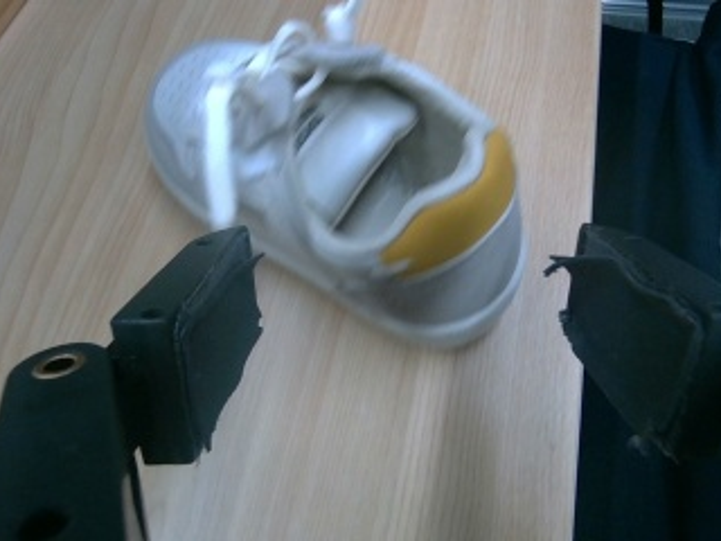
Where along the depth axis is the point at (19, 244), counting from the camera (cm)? 21.1 centimeters
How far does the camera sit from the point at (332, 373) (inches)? 6.7 inches
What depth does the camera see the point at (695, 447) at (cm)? 7.3 centimeters
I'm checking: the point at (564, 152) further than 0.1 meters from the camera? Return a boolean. true
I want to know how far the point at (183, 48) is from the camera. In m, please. 0.248 meters
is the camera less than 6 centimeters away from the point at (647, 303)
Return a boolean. false
